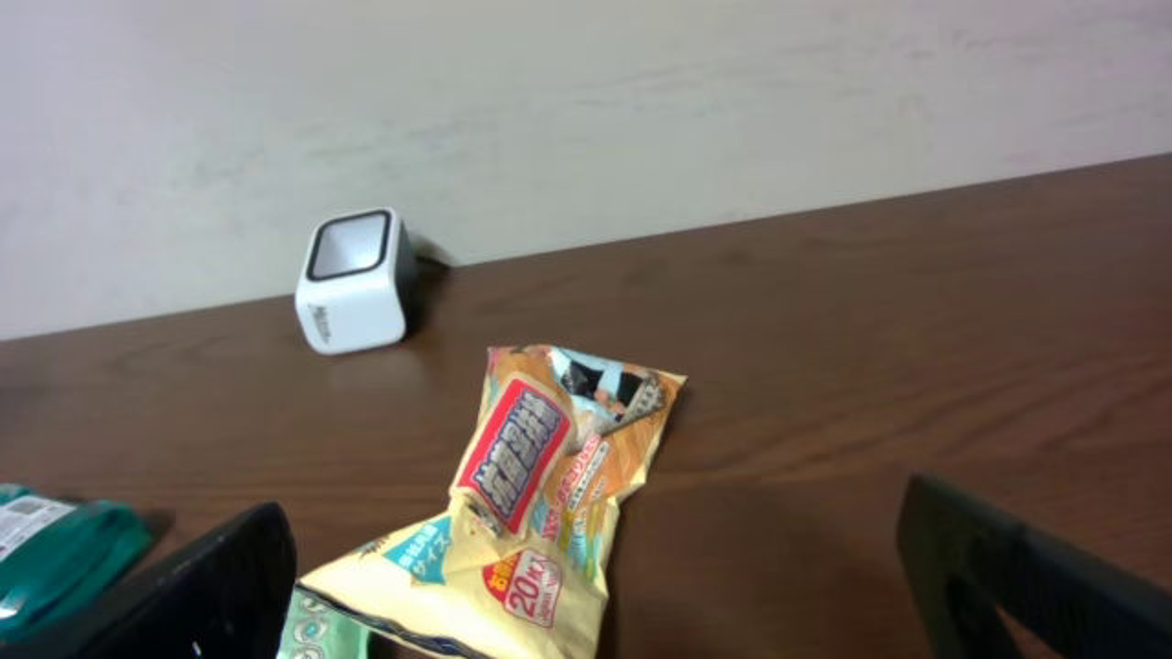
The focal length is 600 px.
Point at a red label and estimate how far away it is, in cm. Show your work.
Position in the image: (526, 429)
Edges: (479, 437), (543, 469)
Size in pixels = √((543 − 479)² + (469 − 437)²) = 72 px
Physical size ≈ 3.7 cm
Depth = focal length × physical size ÷ size in pixels = 600 × 3.7 ÷ 72 = 30.8 cm
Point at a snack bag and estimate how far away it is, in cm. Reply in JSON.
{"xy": [478, 584], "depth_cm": 23.3}
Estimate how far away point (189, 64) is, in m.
0.542
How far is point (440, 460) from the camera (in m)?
0.372
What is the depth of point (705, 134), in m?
0.552
